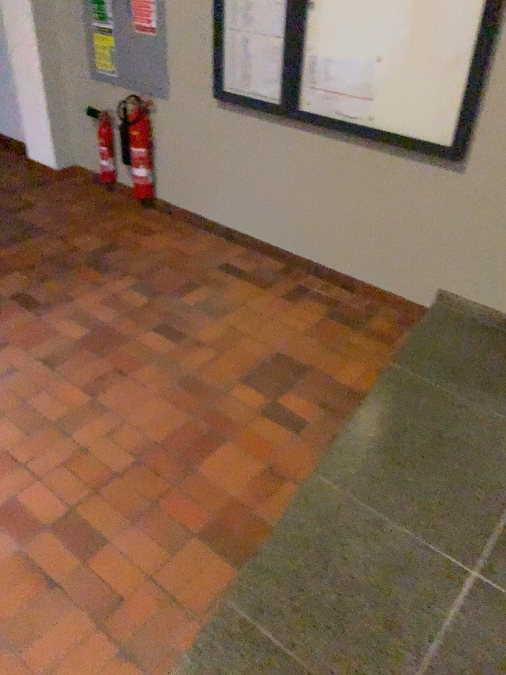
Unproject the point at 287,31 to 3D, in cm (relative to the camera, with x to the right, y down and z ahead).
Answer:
(18, -152, 287)

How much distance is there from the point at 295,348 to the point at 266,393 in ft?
1.20

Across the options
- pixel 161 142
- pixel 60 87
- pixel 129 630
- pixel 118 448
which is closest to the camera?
pixel 129 630

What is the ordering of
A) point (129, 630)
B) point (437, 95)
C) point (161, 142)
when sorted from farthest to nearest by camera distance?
point (161, 142)
point (437, 95)
point (129, 630)

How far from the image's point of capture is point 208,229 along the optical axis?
12.5 ft

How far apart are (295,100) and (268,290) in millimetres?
1025

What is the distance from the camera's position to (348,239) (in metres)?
3.18

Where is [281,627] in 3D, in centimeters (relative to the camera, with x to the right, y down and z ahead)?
(8, 80, 151)

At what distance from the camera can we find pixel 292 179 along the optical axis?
326 centimetres

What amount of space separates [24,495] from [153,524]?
1.63 feet

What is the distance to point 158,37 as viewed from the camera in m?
3.47

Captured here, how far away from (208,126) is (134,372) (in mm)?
1741

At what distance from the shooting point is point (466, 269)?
9.08ft

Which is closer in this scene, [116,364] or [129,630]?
[129,630]

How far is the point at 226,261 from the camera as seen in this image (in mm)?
3463

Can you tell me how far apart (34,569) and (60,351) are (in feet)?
3.79

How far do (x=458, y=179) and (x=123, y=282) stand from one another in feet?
6.09

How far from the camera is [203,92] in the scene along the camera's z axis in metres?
3.43

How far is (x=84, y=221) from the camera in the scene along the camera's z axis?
12.7ft

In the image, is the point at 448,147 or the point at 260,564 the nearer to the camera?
the point at 260,564

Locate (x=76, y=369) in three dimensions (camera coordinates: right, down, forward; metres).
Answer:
(-0.81, 0.18, 2.60)

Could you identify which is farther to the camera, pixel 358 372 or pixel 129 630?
pixel 358 372

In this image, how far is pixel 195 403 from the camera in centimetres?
244
